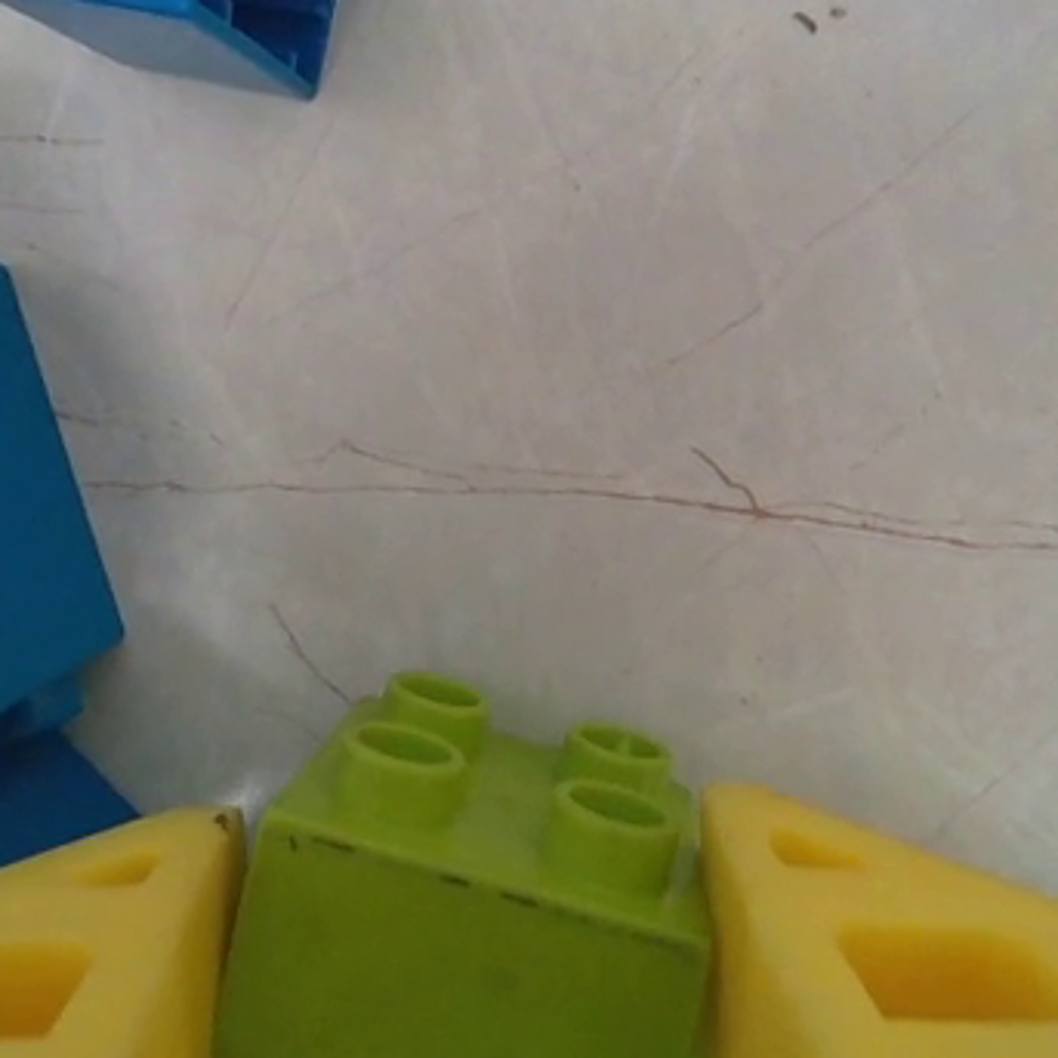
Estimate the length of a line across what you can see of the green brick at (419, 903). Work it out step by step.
True size ≈ 3.0 cm
Edges: (251, 862), (706, 975)
Size in pixels = √((706 − 251)² + (975 − 862)²) = 469 px
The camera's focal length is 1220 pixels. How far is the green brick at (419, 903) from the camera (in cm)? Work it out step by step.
Distance from the camera = focal length × true size ÷ size in pixels = 1220 × 3.0 ÷ 469 = 7.8 cm
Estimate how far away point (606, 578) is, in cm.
10.9
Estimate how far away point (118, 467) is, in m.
0.12
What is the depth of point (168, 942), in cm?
7.0
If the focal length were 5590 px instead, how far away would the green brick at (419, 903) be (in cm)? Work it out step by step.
Distance from the camera = focal length × true size ÷ size in pixels = 5590 × 3.0 ÷ 469 = 35.8 cm
